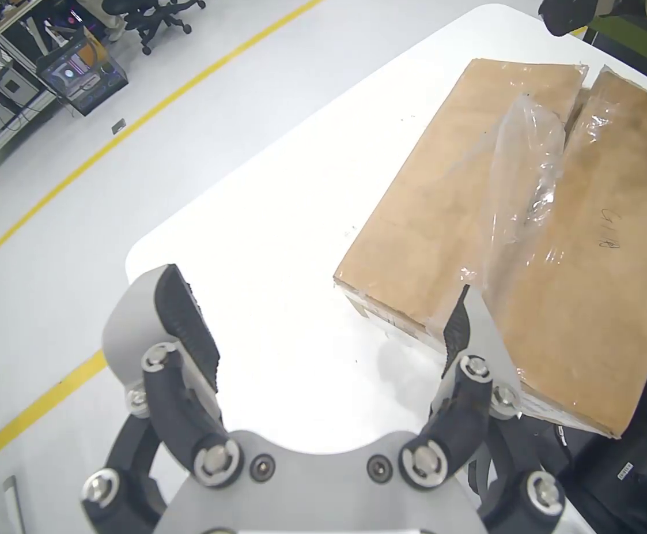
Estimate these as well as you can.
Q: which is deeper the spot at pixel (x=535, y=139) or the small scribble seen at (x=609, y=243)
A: spot at pixel (x=535, y=139)
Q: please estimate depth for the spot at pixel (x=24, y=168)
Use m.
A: 2.143
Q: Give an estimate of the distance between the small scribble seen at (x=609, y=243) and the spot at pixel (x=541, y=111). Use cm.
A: 14.5
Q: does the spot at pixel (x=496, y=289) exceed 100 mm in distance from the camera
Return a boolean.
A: true
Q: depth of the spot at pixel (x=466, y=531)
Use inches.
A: 1.9
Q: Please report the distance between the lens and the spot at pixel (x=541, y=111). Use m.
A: 0.260
